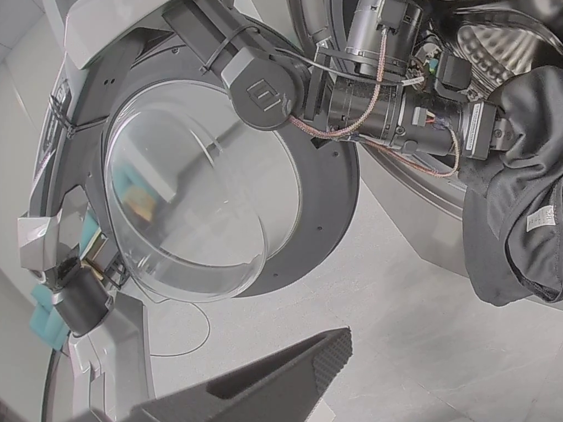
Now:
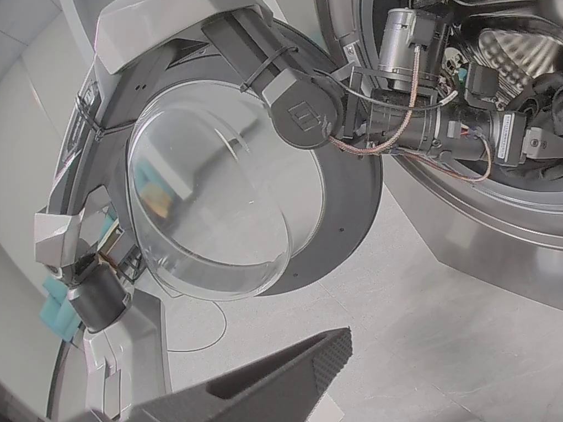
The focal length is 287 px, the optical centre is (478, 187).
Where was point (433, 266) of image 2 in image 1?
[415, 263]
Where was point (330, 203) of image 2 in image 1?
[307, 201]
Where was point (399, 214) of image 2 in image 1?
[380, 213]
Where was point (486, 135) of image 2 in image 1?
[454, 125]
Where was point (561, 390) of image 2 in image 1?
[546, 385]
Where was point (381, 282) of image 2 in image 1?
[365, 280]
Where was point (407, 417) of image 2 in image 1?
[393, 416]
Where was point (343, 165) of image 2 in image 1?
[319, 163]
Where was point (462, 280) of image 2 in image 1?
[446, 277]
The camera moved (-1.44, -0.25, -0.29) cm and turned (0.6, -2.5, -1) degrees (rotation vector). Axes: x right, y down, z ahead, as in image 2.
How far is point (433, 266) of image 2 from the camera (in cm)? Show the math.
In image 1: (415, 263)
Lens distortion: small
With the camera's turn undone = (415, 263) rotated by (-0.6, 2.5, 1) degrees = (427, 265)
Parallax in x = 427 - 433 = -6 px, too small to triangulate
Depth by eye ≈ 71.2 cm
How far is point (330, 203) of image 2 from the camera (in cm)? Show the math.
In image 1: (307, 201)
Lens distortion: too large to triangulate
Depth by eye ≈ 38.2 cm
